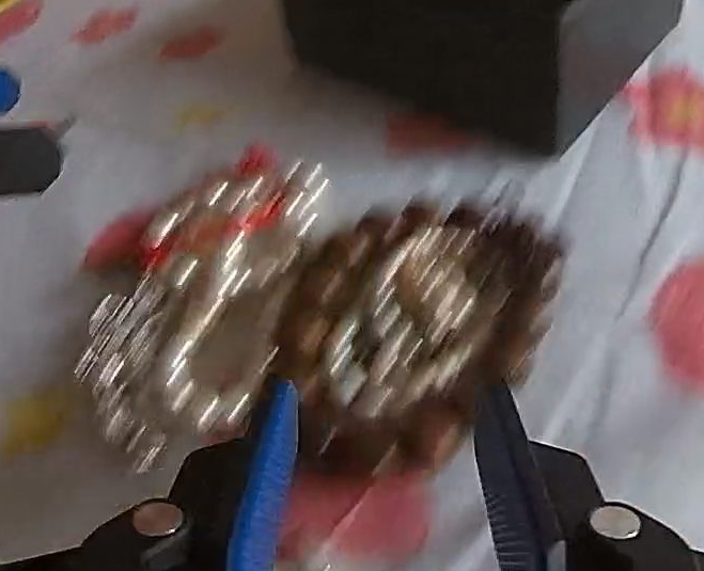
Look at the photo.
Let me know how far beyond the black box located at x=480, y=0 the point at x=621, y=138 sits along the viewing direction.
A. 23 mm
B. 48 mm
C. 16 mm
D. 34 mm
D.
Estimate the real-world distance between the black box located at x=480, y=0 and the point at x=181, y=381.
A. 233 mm
B. 134 mm
B.
Can you tell how far the point at x=181, y=381 is from the camera?
A. 160 mm
B. 272 mm
A.
Which is the more distant of the point at x=85, y=556 and the point at x=80, y=460?
A. the point at x=80, y=460
B. the point at x=85, y=556
A.
between the point at x=652, y=1 and the point at x=73, y=93 which is further from camera
A. the point at x=652, y=1
B. the point at x=73, y=93
B.
What's the camera's distance to the point at x=597, y=566?
A. 330 mm
B. 70 mm
C. 152 mm
D. 32 mm
B.
